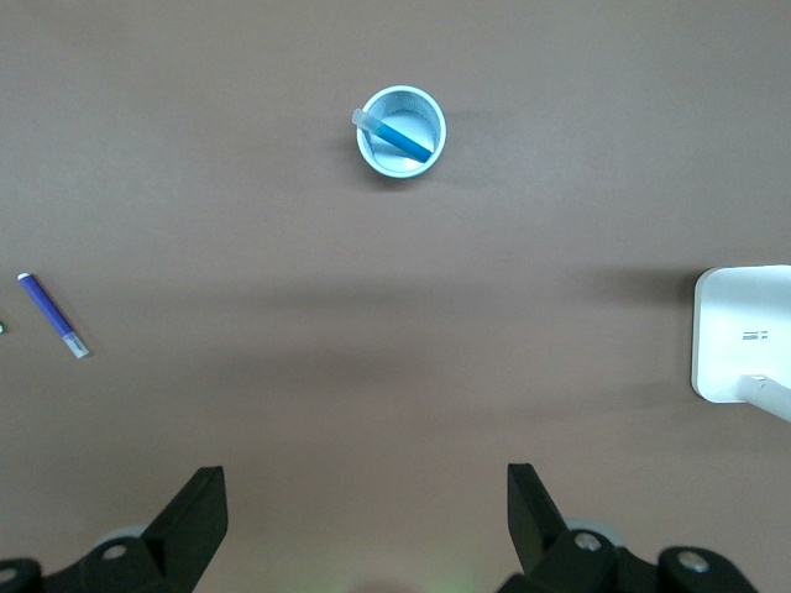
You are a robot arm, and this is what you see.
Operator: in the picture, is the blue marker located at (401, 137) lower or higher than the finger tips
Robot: higher
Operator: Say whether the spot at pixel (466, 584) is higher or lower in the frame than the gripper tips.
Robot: lower
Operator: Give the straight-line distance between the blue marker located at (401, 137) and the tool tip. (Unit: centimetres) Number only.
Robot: 42.5
